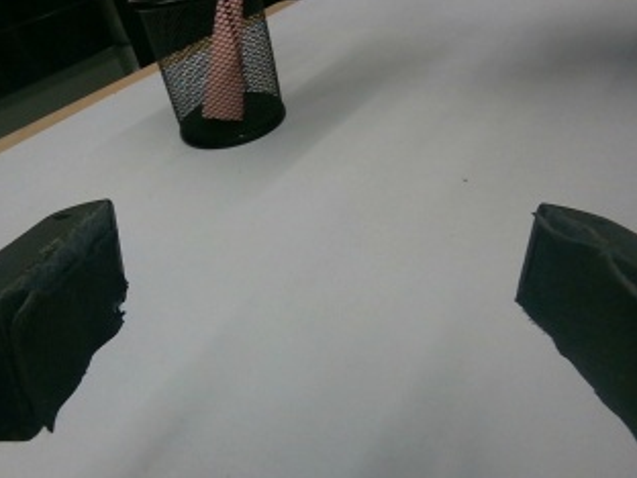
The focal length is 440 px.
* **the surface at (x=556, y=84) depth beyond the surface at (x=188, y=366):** 145mm
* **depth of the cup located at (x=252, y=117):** 311mm
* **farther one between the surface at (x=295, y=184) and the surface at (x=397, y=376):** The surface at (x=295, y=184)
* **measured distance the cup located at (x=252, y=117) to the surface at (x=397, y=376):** 216mm
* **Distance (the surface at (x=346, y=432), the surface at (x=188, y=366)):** 68mm
